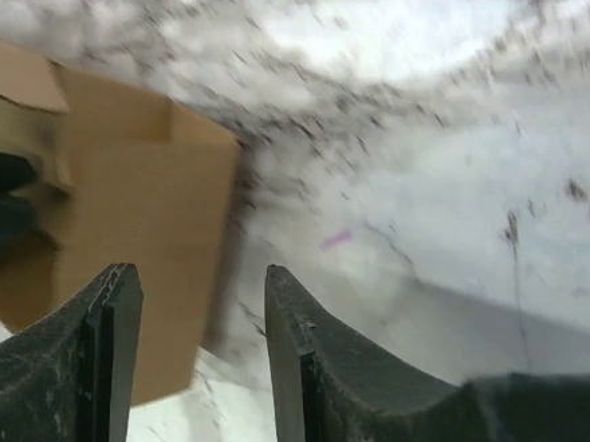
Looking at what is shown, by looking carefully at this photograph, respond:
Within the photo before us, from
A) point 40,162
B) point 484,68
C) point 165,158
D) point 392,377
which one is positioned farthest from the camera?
point 40,162

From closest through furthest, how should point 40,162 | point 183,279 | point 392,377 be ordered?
1. point 392,377
2. point 183,279
3. point 40,162

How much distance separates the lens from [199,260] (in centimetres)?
19.4

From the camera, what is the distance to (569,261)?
0.138m

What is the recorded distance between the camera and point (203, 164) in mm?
180

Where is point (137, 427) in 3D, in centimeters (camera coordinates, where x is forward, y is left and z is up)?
(25.3, 7.0, -9.2)

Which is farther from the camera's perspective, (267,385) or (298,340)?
(267,385)

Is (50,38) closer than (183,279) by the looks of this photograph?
No

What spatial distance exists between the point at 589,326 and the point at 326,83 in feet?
0.298

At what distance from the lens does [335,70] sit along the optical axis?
16.9 cm

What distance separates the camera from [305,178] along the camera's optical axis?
0.592ft

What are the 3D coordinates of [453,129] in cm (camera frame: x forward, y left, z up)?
(15.0, -3.9, 2.3)

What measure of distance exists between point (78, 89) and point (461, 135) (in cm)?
11.2

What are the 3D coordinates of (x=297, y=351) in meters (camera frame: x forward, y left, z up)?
(0.090, 0.000, -0.020)

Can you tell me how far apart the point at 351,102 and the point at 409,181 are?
2.8cm

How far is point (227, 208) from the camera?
19.5cm

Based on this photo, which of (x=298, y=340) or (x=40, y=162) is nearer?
(x=298, y=340)

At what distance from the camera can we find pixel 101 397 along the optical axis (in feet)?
0.320

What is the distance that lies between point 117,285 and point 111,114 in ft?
0.269

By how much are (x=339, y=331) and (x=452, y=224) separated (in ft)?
0.216

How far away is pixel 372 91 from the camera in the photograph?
0.534 ft

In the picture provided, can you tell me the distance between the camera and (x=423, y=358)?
163 mm

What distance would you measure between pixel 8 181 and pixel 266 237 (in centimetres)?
14.1
